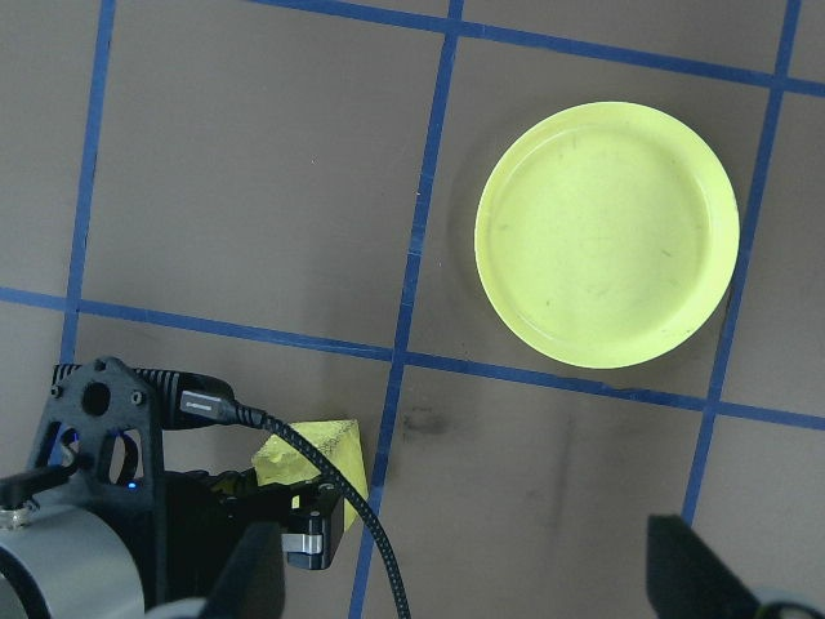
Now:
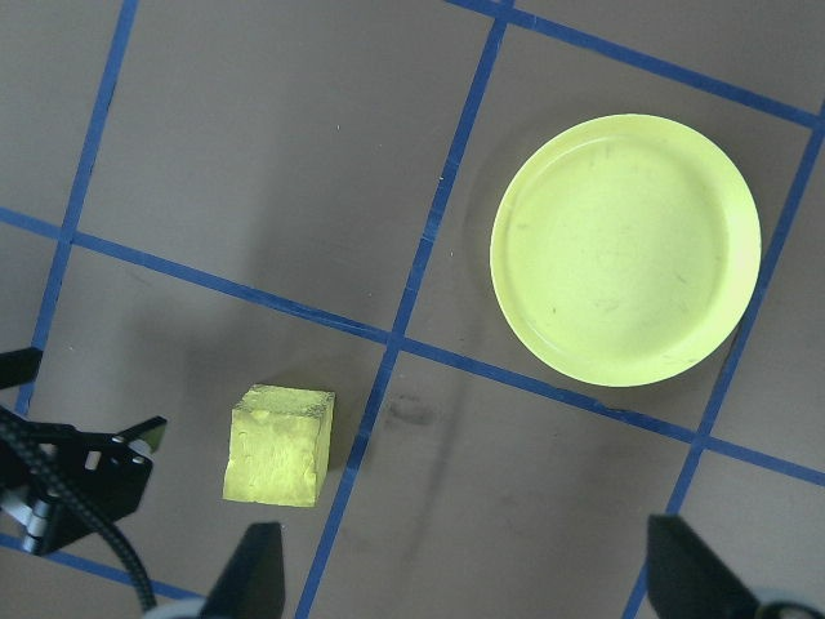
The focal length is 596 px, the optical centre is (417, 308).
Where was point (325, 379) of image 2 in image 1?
[338, 405]
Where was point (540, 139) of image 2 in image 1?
[507, 141]
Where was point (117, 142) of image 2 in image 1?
[106, 209]
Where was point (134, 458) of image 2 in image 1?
moved
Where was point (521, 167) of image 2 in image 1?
[492, 170]
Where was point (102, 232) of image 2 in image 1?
[105, 297]
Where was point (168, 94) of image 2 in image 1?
[147, 156]
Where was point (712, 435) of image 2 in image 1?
[722, 399]
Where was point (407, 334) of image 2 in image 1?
[410, 348]
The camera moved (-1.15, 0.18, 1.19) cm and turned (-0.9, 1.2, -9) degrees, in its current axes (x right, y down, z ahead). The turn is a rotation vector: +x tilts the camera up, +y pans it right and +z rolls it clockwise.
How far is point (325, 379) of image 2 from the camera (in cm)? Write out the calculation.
Same point in image 1: (338, 405)
Lens distortion: small
With the camera's turn undone = (338, 405) rotated by (0.9, -1.2, 9) degrees = (312, 381)
Disparity in x = 312 − 325 = -13 px
Pixels from centre = 312 − 417 = -105 px
Depth = (focal length × move right − pixels from centre × move ahead) / disparity = (596 × (-1.15) − (-105) × 1.19) / (-13) = (-685.4 − (-124.95)) / (-13) = -560.45 / (-13) = 43.1 cm
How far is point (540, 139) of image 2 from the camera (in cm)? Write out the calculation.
Same point in image 1: (507, 141)
Lens distortion: small
With the camera's turn undone = (507, 141) rotated by (0.9, -1.2, 9) degrees = (520, 147)
Disparity in x = 520 − 540 = -20 px
Pixels from centre = 520 − 417 = 103 px
Depth = (focal length × move right − pixels from centre × move ahead) / disparity = (596 × (-1.15) − 103 × 1.19) / (-20) = (-685.4 − 122.57) / (-20) = -807.97 / (-20) = 40.4 cm
